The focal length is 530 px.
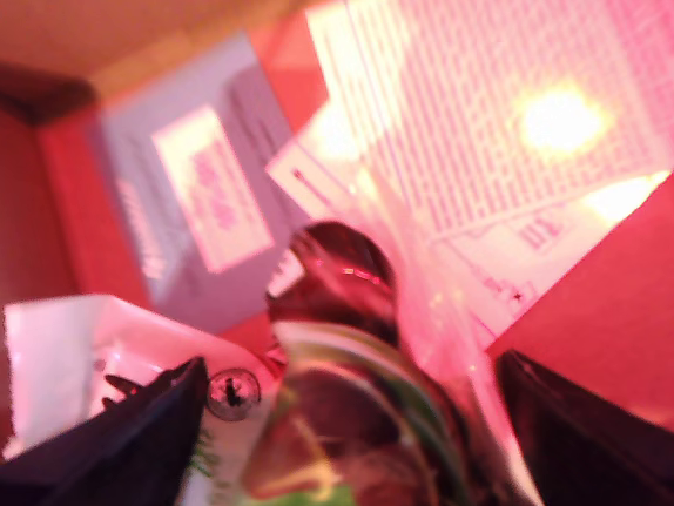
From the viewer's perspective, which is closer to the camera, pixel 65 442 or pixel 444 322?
pixel 65 442

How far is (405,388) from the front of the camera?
0.101 m

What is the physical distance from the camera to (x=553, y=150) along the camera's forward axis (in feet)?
0.449

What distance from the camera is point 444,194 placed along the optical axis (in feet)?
0.466

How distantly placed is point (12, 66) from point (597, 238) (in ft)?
0.533

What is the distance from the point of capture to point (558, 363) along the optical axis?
134mm

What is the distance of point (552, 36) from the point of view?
0.139 meters

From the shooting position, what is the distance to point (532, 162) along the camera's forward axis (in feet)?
0.452

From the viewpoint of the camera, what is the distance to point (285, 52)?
155mm

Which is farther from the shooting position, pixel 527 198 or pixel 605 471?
pixel 527 198

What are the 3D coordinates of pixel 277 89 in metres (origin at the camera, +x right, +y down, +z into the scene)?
(-0.017, -0.048, 0.155)

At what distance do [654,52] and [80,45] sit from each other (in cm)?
15.1

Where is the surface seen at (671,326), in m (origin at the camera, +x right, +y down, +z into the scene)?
(0.081, 0.018, 0.130)

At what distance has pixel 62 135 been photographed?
16.9cm

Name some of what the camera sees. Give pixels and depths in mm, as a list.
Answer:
- paper leaflets (514, 121): 139 mm

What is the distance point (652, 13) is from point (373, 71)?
0.072 metres

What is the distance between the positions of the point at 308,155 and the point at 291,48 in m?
0.032
